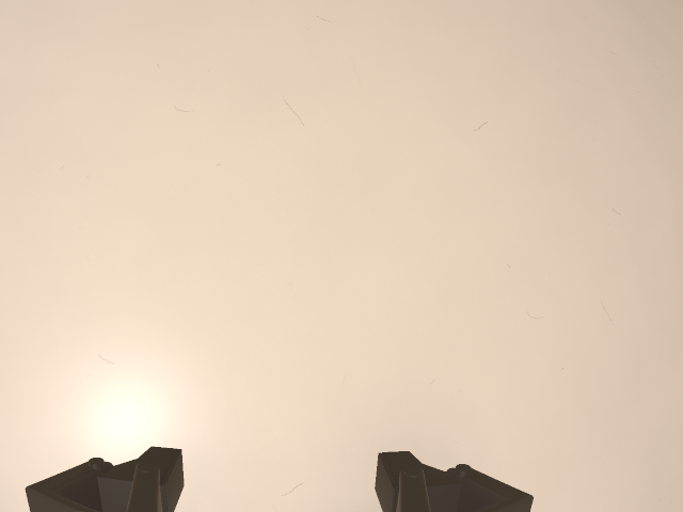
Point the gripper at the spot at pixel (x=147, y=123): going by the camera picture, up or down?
Up.
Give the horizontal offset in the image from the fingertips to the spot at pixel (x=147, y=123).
4.7 cm to the left.
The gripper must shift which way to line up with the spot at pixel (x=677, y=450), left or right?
Right.
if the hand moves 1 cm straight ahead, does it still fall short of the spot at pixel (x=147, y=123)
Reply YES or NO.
YES.
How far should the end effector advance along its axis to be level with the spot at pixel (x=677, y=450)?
1.7 cm.
